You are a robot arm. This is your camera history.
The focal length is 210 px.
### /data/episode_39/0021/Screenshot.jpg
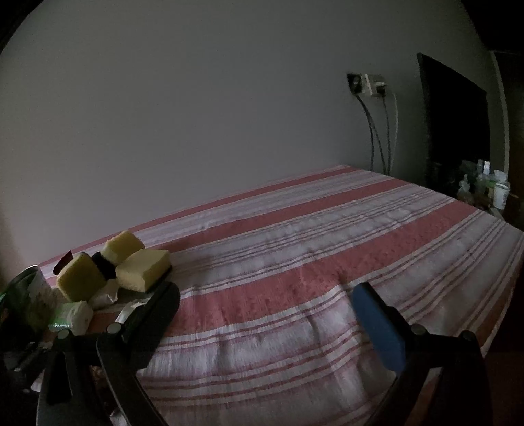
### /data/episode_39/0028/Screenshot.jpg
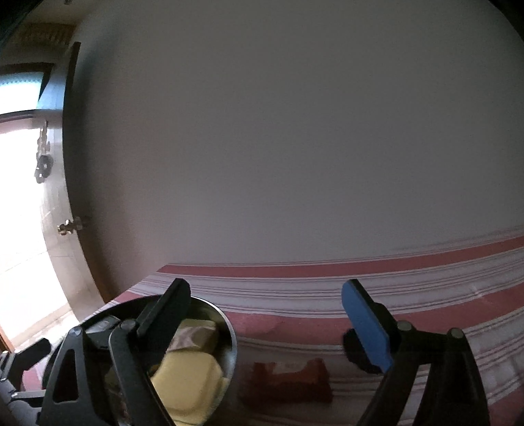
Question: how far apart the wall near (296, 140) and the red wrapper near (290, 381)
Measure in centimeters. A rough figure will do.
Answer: ~40 cm

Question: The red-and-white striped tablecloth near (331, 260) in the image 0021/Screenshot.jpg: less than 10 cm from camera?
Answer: No

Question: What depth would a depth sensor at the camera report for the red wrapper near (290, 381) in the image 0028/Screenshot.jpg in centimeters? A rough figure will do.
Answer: ~17 cm

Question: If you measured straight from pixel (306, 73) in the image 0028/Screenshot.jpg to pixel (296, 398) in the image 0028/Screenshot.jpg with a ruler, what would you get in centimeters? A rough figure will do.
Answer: ~51 cm

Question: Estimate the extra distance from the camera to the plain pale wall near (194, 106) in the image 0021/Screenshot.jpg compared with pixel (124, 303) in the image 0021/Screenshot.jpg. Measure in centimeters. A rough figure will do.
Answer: ~25 cm

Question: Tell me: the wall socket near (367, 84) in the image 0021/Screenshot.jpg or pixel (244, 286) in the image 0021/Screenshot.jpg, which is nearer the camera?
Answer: Pixel (244, 286) in the image 0021/Screenshot.jpg

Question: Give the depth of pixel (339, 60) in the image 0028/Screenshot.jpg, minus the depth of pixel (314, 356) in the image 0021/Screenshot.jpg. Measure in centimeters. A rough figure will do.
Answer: 21 cm

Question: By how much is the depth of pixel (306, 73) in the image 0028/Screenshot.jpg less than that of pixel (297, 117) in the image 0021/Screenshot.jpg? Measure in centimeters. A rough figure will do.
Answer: 17 cm

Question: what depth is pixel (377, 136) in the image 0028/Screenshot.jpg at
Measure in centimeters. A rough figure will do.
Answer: ~35 cm

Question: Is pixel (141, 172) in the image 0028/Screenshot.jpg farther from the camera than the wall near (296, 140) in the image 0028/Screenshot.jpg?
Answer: Yes

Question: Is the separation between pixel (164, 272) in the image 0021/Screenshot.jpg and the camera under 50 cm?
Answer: Yes

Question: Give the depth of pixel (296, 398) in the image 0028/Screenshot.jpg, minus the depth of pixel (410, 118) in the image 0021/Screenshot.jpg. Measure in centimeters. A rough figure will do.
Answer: -46 cm

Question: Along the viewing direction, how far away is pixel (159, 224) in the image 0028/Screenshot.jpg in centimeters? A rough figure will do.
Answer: ~59 cm

